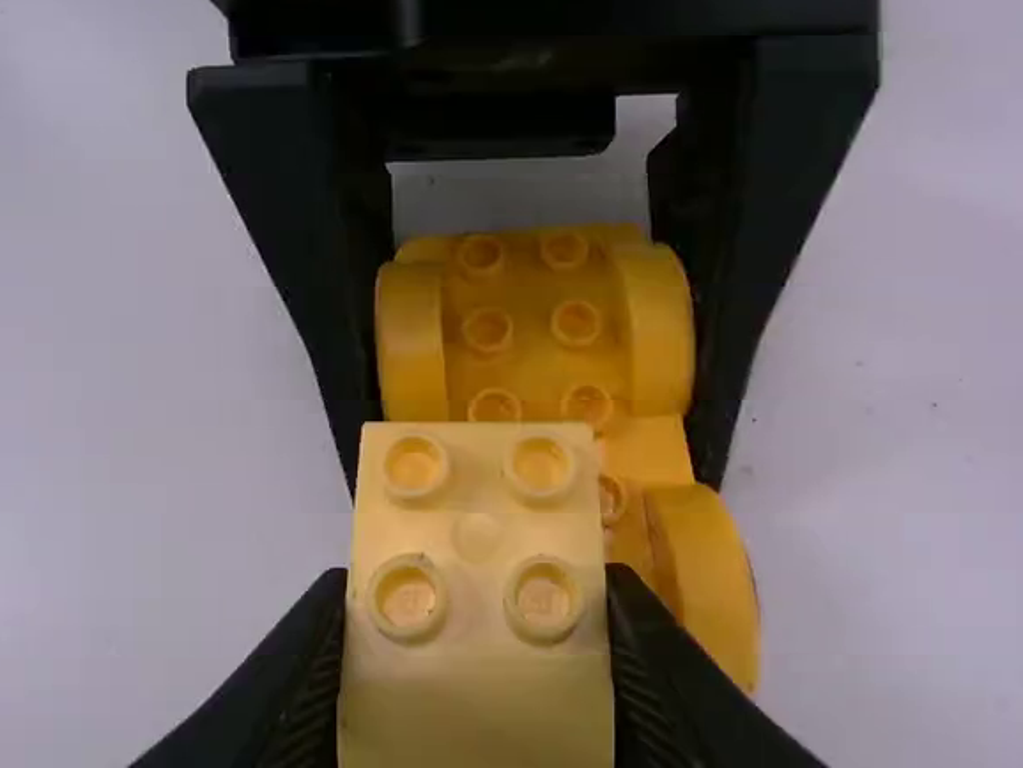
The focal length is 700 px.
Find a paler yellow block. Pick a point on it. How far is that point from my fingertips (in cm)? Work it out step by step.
Where the fingertips would meet: pixel (485, 606), depth ≈ 9.5 cm
Paler yellow block: pixel (475, 639), depth ≈ 8.2 cm
Ahead = object depth − fingertip depth = 8.2 − 9.5 = -1.3 cm
Right of the fingertips ≈ -0.1 cm
Down from the fingertips ≈ -0.1 cm
Distance = √(ahead² + right² + down²) = √((-1.3)² + (-0.1)² + (-0.1)²) = 1.3 cm
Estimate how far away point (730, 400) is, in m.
0.116
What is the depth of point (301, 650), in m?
0.069
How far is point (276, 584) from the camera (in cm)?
13.4
